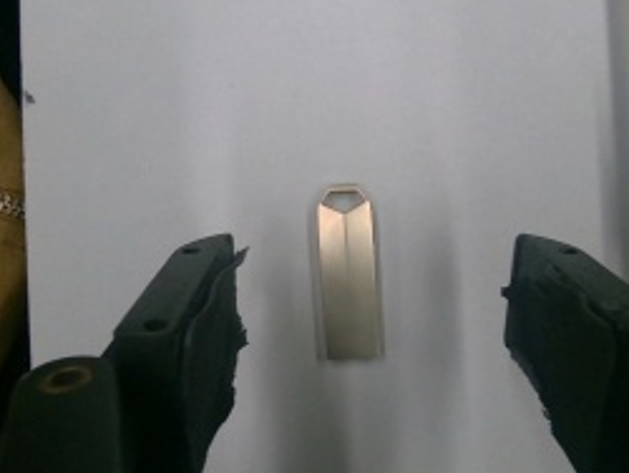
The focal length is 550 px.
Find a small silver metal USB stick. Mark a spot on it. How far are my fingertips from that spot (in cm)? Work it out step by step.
Where the fingertips would meet: pixel (369, 270), depth ≈ 11.2 cm
Small silver metal USB stick: pixel (350, 272), depth ≈ 12.2 cm
Forward = object depth - fingertip depth = 12.2 - 11.2 = 1.0 cm
Right of the fingertips ≈ -0.3 cm
Down from the fingertips ≈ 0.1 cm
Distance = sqrt(forward^2 + right^2 + down^2) = sqrt(1.0^2 + (-0.3)^2 + 0.1^2) = 1.0 cm
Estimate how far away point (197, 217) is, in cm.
12.6
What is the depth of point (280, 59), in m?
0.125
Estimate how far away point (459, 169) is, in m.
0.125
